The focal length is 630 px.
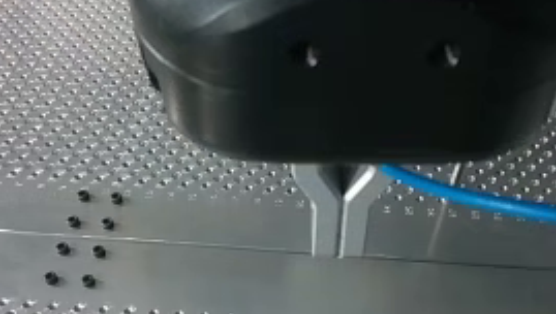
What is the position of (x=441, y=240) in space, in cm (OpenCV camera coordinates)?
(14.4, 7.3, 54.5)

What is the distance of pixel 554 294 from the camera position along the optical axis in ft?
1.658

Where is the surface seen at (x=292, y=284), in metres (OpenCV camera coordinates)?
(0.012, 0.105, 0.512)

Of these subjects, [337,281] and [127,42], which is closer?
[337,281]

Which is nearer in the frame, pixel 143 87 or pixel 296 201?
pixel 296 201

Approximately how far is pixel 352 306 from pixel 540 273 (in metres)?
0.165

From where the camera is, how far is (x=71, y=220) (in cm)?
55.7

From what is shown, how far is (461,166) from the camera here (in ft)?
1.976

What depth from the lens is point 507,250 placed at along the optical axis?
0.538 meters

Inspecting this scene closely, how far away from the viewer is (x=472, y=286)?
1.675 feet

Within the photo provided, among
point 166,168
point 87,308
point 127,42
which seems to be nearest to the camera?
point 87,308

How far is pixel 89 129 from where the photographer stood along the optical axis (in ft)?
2.105

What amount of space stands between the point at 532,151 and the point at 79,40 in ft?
1.690

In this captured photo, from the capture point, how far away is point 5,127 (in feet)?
2.113

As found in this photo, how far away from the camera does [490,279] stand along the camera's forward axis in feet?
1.690

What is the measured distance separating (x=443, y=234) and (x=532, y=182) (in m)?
0.115

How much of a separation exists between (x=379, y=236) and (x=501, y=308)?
11.7 centimetres

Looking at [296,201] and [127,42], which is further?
[127,42]

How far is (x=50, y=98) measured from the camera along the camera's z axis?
0.676 meters

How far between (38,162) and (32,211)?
6.4cm

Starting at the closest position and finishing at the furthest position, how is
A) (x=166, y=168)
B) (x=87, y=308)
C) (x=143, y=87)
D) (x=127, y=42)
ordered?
(x=87, y=308), (x=166, y=168), (x=143, y=87), (x=127, y=42)

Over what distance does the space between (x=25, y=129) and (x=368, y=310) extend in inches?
15.23

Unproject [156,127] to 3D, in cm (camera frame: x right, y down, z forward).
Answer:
(-12.4, -3.0, 64.6)
